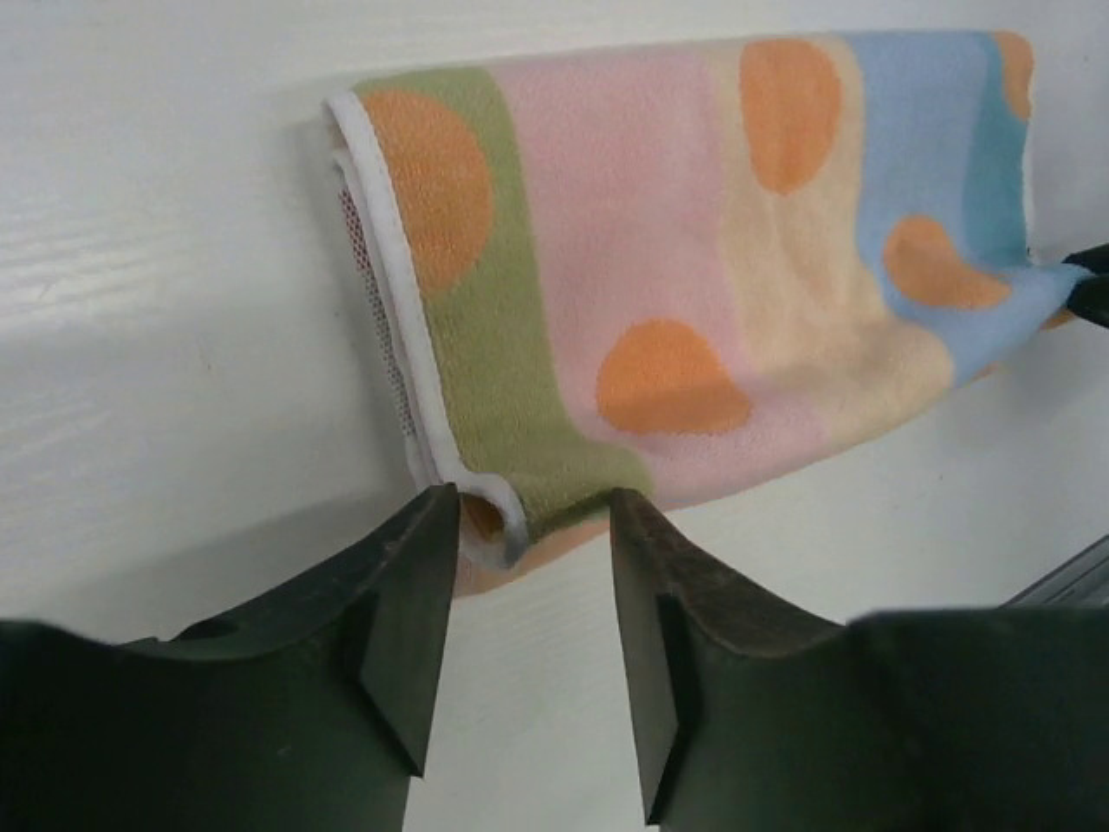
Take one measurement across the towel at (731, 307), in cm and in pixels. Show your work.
Real span: about 11.8 cm
Edges: (667, 48), (774, 475)
Apparent span = sqrt((774 - 667)^2 + (475 - 48)^2) = 440 px
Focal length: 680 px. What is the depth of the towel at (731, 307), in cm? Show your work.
Distance from the camera = focal length * real span / apparent span = 680 * 11.8 / 440 = 18.2 cm
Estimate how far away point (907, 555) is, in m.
0.277
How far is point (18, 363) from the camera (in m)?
0.135
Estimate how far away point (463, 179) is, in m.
0.149
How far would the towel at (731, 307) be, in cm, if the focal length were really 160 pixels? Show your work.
Distance from the camera = focal length * real span / apparent span = 160 * 11.8 / 440 = 4.3 cm
